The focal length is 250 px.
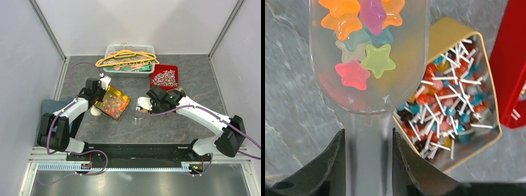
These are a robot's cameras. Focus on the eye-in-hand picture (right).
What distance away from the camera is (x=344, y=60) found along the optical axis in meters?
0.12

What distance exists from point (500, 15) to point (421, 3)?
0.22 meters

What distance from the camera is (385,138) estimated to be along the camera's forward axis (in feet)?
0.42

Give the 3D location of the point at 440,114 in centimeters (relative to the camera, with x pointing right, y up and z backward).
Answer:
(5.8, -2.2, -32.9)

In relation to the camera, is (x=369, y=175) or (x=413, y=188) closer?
(x=413, y=188)

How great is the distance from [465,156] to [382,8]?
11.86 inches

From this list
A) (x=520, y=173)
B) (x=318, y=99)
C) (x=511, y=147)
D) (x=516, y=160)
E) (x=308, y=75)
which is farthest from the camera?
(x=520, y=173)

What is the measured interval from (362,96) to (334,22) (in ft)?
0.12

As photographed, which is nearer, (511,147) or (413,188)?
(413,188)

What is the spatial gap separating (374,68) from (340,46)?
0.02 metres

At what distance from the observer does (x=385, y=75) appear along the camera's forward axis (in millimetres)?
122

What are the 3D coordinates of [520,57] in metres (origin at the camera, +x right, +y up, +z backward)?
(0.140, 0.046, -0.291)

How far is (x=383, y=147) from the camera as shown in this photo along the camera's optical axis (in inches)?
5.03

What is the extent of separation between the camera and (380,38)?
0.12m

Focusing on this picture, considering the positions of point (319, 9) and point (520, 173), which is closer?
point (319, 9)

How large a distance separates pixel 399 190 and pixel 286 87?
19.9cm

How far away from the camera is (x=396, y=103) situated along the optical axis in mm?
127

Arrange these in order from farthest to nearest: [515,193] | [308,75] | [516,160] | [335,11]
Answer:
[516,160]
[308,75]
[335,11]
[515,193]

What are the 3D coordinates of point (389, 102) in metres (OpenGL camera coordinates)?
(-0.003, -0.002, -0.126)

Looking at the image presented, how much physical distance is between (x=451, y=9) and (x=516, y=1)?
7.5 cm

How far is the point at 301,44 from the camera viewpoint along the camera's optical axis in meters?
0.23

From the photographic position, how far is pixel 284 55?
8.88 inches

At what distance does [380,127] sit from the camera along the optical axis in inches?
5.00
